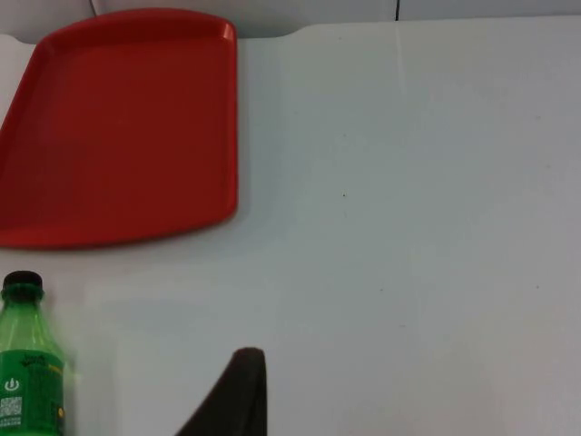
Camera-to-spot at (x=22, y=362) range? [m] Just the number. 0.378
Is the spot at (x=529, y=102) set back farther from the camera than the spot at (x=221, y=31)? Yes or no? no
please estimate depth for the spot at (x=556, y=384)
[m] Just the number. 0.398
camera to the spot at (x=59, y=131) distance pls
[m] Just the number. 0.615
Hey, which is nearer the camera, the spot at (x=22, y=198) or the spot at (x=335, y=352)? spot at (x=335, y=352)
